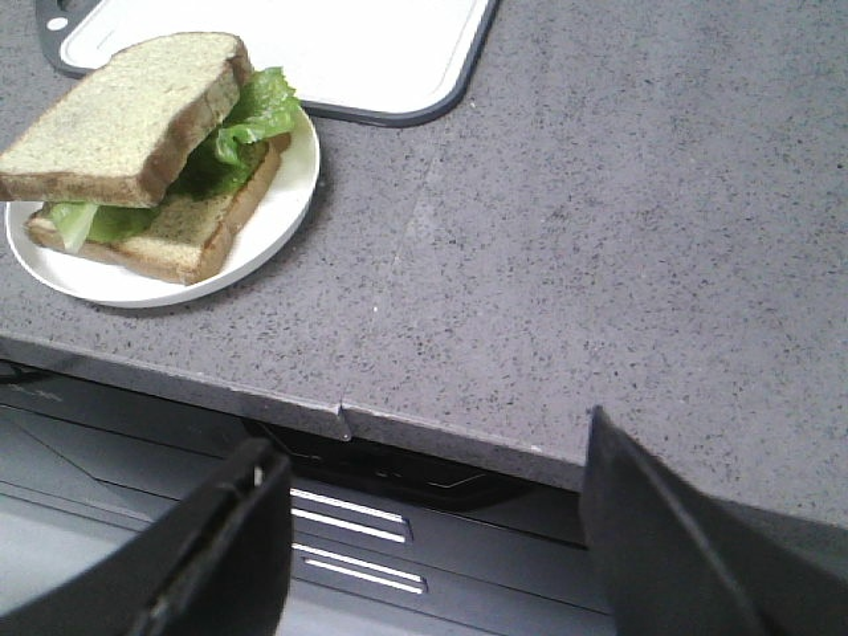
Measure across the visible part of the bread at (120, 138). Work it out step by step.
Real size ≈ 13.8 cm
Endpoints: (57, 200), (228, 34)
Size in pixels = sqrt((228 - 57)^2 + (200 - 34)^2) = 238 px
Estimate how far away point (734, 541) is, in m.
0.076
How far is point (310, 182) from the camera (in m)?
0.378
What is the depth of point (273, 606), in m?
0.105
